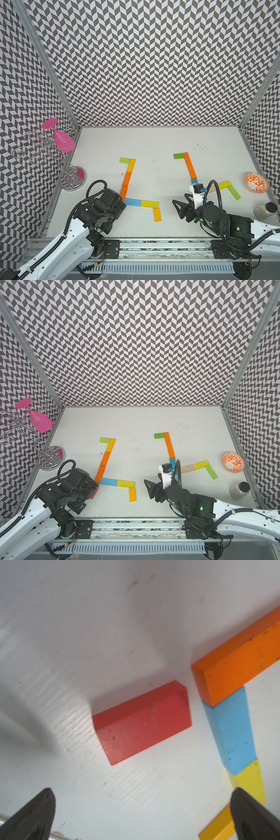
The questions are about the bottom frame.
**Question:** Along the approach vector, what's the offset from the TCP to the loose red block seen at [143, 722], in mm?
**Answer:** Estimated 28 millimetres.

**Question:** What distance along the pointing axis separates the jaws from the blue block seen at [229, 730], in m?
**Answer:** Around 0.052 metres forward.

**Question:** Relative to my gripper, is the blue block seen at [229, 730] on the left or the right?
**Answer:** From what I can see, right.

